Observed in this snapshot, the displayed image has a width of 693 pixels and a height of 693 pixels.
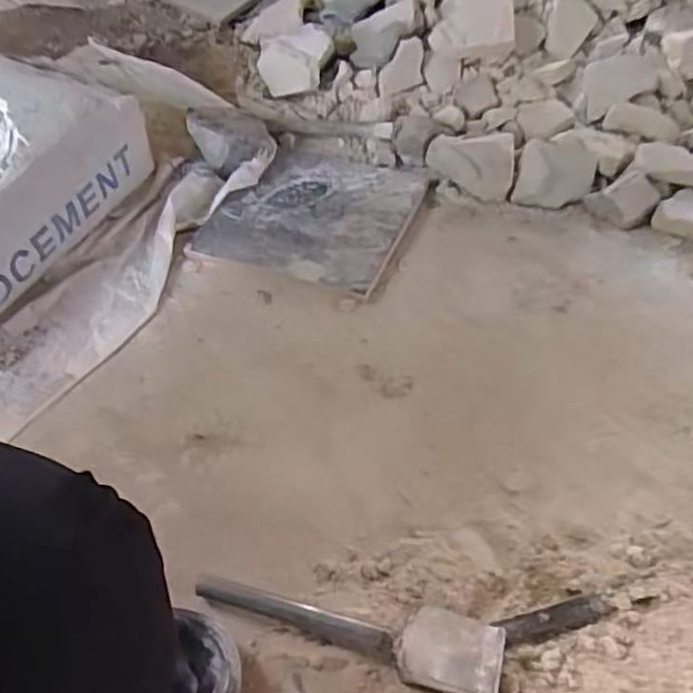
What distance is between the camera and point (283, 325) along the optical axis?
2.663ft

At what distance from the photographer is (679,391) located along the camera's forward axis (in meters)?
0.756

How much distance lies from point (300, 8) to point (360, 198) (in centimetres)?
46.2

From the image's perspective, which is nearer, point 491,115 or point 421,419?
point 421,419

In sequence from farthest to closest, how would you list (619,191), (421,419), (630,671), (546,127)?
(546,127) > (619,191) > (421,419) > (630,671)

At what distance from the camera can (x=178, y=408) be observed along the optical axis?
2.373 ft

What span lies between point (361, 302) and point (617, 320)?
297 mm

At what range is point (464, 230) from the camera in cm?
94.0

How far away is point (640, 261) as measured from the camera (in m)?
0.898

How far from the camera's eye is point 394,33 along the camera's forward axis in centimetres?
106.9

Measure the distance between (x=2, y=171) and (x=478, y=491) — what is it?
25.20 inches

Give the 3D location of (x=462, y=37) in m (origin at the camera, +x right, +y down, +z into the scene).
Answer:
(0.167, -0.451, 1.069)

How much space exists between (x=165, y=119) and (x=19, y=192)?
0.326 metres

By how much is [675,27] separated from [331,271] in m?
0.689

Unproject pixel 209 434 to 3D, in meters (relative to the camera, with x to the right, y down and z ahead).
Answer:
(-0.144, 0.093, 0.705)

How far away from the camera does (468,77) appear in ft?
3.532

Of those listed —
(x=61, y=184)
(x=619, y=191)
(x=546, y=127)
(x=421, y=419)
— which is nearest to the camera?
(x=421, y=419)

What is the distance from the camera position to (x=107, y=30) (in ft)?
3.981

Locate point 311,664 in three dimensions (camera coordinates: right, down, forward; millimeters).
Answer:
(-30, 262, 547)

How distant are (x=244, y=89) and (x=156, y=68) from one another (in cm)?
13.3

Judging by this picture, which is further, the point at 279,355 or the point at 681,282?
the point at 681,282

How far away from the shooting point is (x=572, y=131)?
39.77 inches

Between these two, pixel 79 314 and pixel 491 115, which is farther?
pixel 491 115
